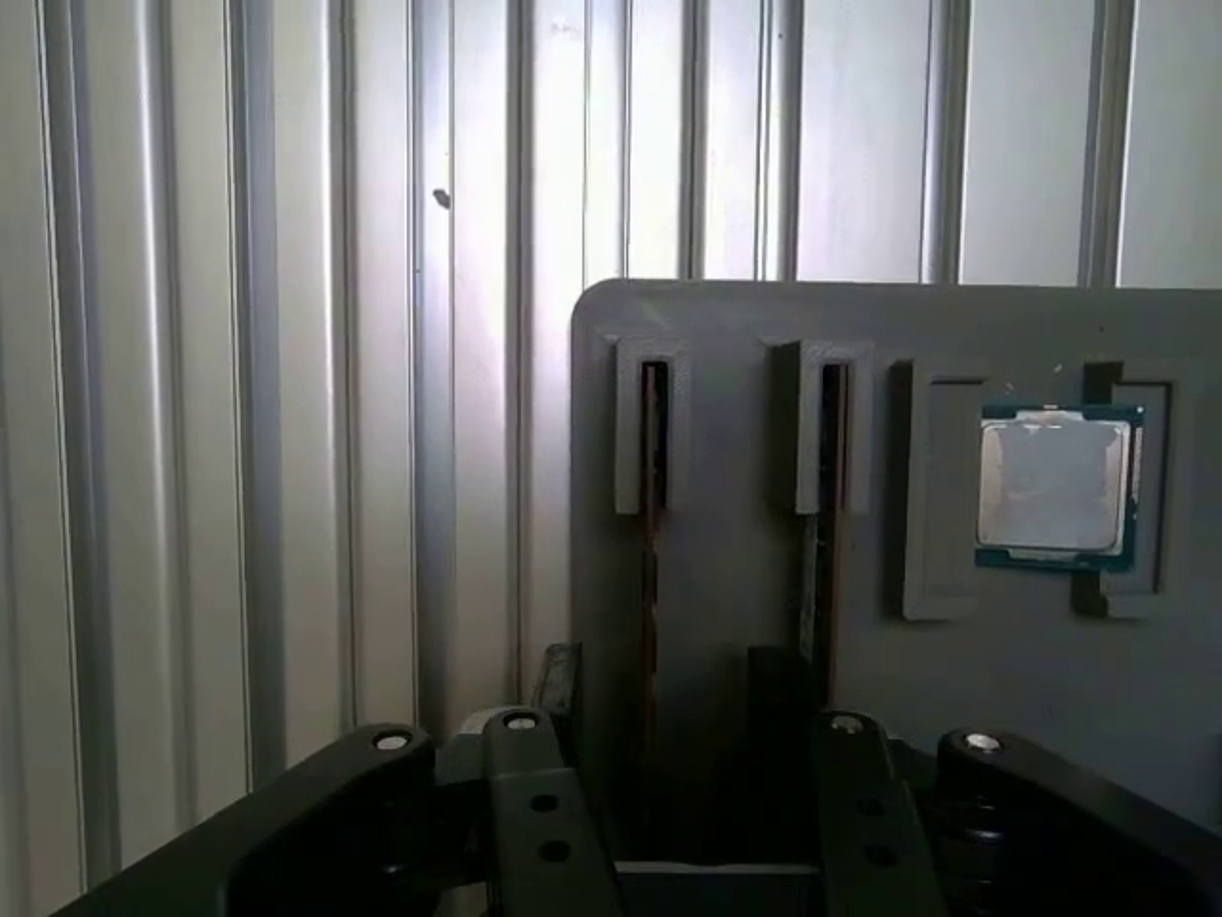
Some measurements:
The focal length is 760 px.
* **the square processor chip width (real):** 33 millimeters
